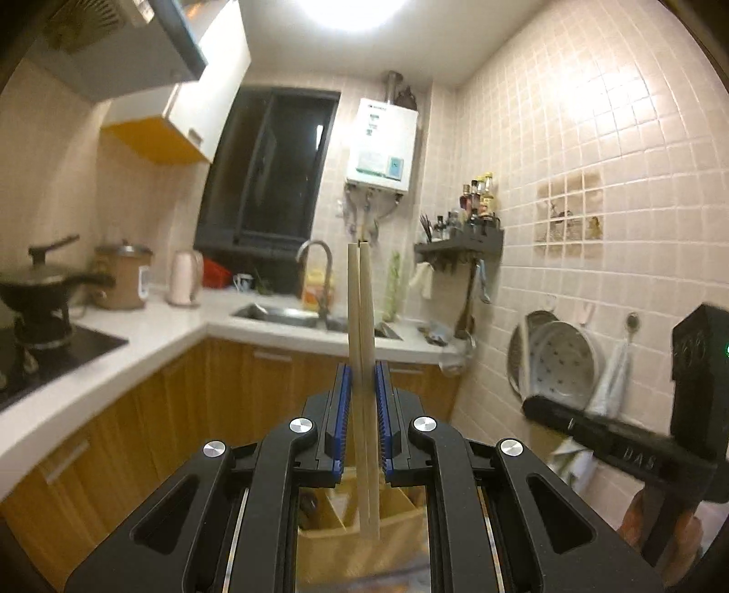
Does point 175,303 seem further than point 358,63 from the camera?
No

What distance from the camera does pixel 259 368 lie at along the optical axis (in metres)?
0.98

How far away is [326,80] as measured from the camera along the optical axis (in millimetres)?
1392

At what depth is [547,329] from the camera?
631mm

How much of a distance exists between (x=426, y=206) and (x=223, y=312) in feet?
3.75

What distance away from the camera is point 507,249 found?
92.8 centimetres

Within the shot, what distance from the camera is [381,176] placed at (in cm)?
139.4

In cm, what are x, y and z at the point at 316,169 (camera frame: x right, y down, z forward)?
(-28.0, -77.7, 150.0)

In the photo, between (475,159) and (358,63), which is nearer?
(475,159)

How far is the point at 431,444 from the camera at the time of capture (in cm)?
7.4

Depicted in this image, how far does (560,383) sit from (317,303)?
1.18 m

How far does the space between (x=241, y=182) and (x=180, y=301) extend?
86.0 cm

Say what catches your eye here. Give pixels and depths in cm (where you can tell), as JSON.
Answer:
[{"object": "wooden divided utensil box", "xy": [396, 510]}, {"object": "black wok", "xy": [41, 278]}, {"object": "tiled wall", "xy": [592, 159]}, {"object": "L-shaped white counter", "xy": [173, 319], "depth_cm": 83.7}]

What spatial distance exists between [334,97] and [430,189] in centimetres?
87.4

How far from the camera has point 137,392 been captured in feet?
1.59

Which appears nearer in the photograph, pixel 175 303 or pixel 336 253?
pixel 175 303

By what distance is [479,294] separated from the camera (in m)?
1.00

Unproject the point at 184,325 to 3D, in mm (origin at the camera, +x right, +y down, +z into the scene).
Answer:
(-611, 79, 810)
